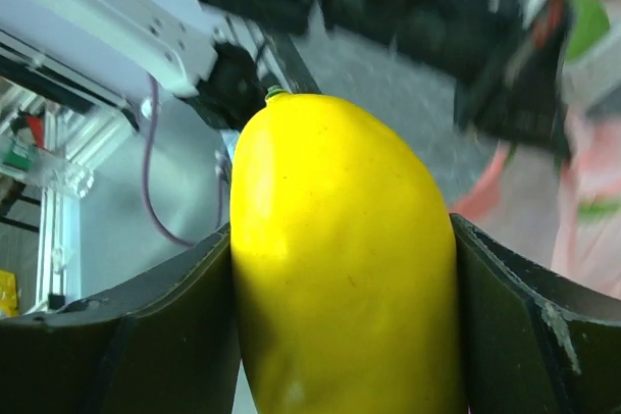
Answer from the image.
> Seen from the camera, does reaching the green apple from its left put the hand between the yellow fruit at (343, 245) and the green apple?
yes
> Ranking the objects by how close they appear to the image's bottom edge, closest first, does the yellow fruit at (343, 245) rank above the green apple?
yes
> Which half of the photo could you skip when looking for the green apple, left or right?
left
